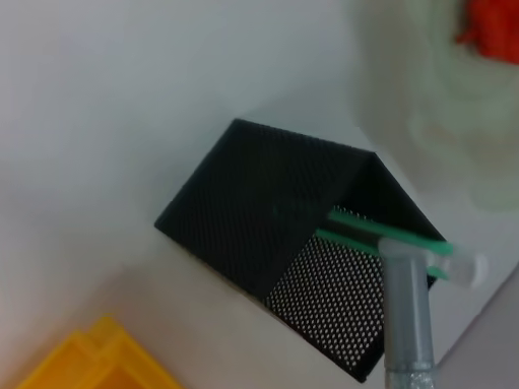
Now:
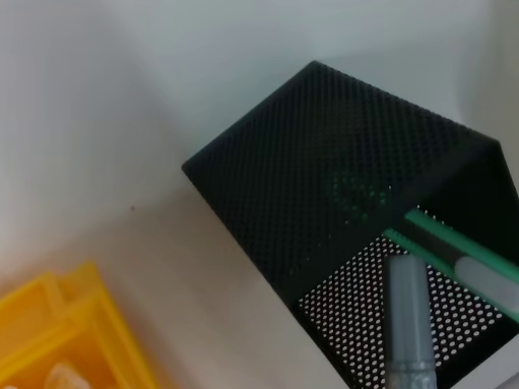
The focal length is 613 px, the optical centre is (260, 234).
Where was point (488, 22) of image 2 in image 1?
[359, 56]
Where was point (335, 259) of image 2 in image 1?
[285, 261]
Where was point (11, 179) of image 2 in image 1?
[24, 267]
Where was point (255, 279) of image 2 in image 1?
[233, 299]
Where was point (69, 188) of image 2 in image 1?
[70, 263]
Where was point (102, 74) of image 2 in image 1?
[76, 170]
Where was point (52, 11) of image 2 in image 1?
[29, 133]
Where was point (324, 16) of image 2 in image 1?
[234, 84]
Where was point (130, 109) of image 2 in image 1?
[104, 190]
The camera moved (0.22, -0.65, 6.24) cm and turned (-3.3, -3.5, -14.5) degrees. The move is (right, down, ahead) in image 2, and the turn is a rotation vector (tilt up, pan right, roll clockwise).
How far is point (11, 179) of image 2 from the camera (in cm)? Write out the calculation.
Match in image 1: (24, 267)
Lens distortion: small
Corrected for the turn = (24, 267) rotated by (3.3, 3.5, 14.5) degrees = (69, 177)
Parallax in x = 69 - 11 = 58 px
Pixels from centre = 69 - 260 = -191 px
Depth = (focal length * move right - pixels from centre * move ahead) / parallax = (613 * 0.22 - (-191) * 6.24) / 58 = (134.86 - (-1191.84)) / 58 = 1326.7 / 58 = 22.9 cm
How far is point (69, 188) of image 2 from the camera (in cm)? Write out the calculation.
Match in image 1: (70, 263)
Lens distortion: small
Corrected for the turn = (70, 263) rotated by (3.3, 3.5, 14.5) degrees = (113, 185)
Parallax in x = 113 - 69 = 44 px
Pixels from centre = 113 - 260 = -147 px
Depth = (focal length * move right - pixels from centre * move ahead) / parallax = (613 * 0.22 - (-147) * 6.24) / 44 = (134.86 - (-917.28)) / 44 = 1052.14 / 44 = 23.9 cm
